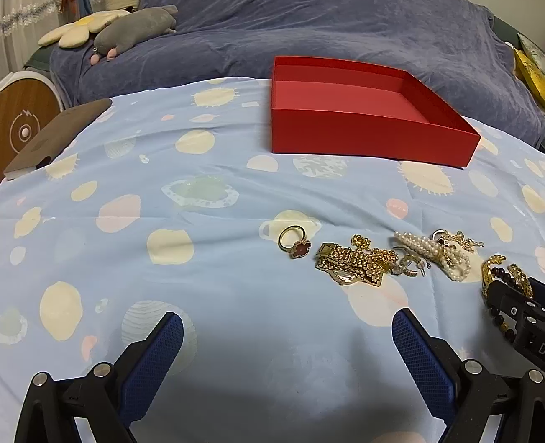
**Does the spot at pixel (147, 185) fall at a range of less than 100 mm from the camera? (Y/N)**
N

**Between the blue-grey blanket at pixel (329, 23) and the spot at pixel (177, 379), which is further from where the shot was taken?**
blue-grey blanket at pixel (329, 23)

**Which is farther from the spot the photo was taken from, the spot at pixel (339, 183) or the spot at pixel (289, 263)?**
spot at pixel (339, 183)

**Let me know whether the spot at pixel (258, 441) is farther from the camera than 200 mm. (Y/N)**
N

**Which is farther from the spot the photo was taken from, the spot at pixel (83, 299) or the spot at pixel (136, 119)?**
spot at pixel (136, 119)

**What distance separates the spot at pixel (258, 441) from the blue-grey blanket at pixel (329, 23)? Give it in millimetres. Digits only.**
1268

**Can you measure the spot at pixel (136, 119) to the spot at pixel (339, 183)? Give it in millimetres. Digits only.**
307

